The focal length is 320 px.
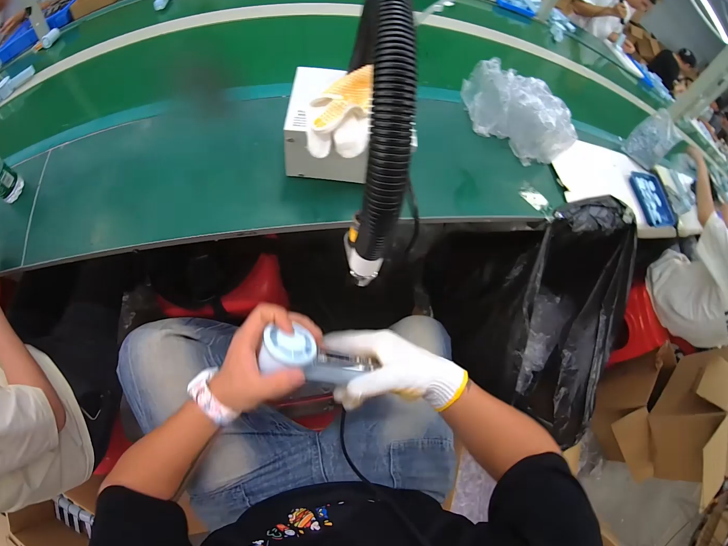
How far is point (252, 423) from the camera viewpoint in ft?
1.464

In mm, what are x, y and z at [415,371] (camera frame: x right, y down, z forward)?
(62, 116, 366)

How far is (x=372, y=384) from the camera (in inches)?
13.88

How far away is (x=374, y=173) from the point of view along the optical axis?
19.7 cm

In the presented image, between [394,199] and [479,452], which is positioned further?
[479,452]

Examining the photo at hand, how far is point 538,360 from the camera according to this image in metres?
0.734

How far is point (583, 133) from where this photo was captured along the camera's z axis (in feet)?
2.838

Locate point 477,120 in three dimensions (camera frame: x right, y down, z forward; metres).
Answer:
(0.217, -0.285, 0.533)

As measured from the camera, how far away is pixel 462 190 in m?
0.481

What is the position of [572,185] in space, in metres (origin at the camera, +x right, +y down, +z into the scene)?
(0.431, -0.182, 0.547)

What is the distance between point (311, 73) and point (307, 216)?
199 mm

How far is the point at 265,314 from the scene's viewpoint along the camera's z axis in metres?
0.321

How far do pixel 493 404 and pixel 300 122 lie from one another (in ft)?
1.360

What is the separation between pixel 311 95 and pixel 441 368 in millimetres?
370

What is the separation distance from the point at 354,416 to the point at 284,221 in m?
0.330

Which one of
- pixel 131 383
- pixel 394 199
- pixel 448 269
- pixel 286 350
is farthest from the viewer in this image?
pixel 448 269

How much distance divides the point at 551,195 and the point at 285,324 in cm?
54.0

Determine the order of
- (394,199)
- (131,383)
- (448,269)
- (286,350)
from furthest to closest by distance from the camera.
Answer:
1. (448,269)
2. (131,383)
3. (286,350)
4. (394,199)

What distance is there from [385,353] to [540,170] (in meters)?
0.473

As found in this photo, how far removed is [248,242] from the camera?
0.608 m

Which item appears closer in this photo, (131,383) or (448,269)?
(131,383)

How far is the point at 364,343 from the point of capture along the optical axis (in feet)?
1.274
